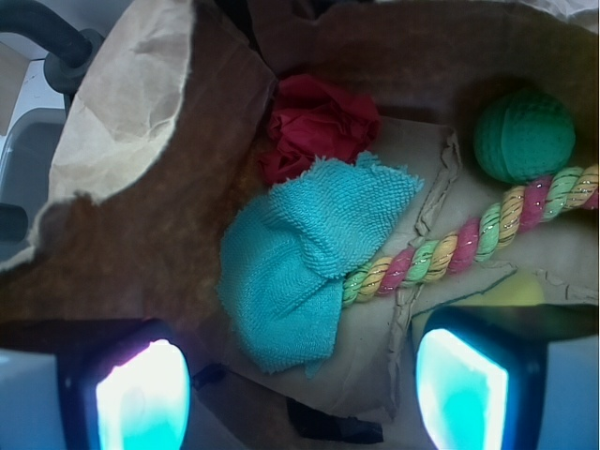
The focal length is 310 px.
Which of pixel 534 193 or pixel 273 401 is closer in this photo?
pixel 534 193

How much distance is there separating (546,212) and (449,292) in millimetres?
56

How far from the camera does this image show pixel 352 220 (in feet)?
0.42

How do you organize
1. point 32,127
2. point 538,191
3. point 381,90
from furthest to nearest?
point 32,127 → point 381,90 → point 538,191

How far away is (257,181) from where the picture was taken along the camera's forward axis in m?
0.16

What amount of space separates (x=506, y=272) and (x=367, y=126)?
10.0cm

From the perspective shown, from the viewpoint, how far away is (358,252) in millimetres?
132

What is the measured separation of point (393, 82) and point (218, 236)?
11.6 cm

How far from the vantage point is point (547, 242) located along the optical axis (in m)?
0.14

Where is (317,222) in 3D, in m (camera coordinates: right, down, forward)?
(0.012, -0.002, 0.119)

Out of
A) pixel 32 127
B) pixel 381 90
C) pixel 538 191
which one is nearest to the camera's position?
pixel 538 191

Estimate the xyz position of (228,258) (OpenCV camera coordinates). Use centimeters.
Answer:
(-2.9, 1.5, 15.9)

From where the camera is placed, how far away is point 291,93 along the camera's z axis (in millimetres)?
130

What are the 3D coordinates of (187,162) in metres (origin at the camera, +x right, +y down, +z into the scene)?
(-0.039, -0.027, 0.123)

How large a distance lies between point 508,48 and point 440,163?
57mm

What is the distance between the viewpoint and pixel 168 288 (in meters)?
0.14

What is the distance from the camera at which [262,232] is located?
0.15m

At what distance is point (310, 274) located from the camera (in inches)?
5.33

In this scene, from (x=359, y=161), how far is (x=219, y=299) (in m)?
0.10

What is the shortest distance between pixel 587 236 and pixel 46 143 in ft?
1.18

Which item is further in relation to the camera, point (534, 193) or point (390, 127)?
point (390, 127)

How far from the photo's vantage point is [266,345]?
0.14 meters
